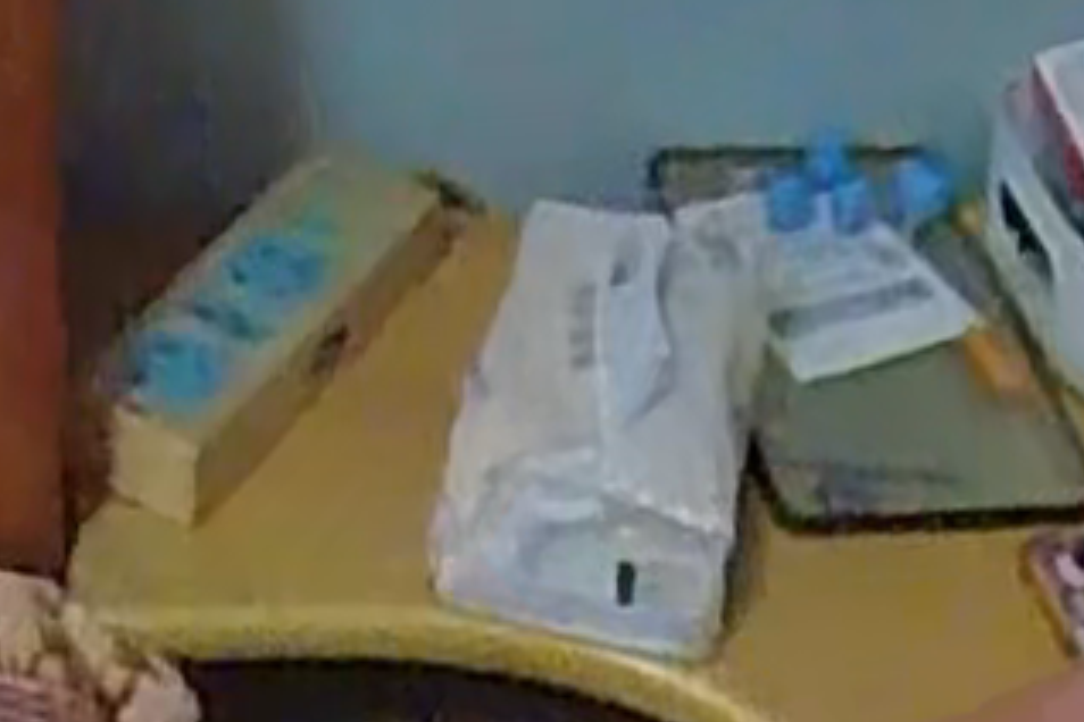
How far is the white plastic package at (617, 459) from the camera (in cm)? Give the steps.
Edges: (635, 212), (567, 639)
Physical size ≈ 14.1 cm
Apparent size = √((635 - 567)² + (639 - 212)²) = 432 px
Focal length ≈ 2360 px
Depth = focal length × physical size / apparent size = 2360 × 14.1 / 432 = 77.0 cm
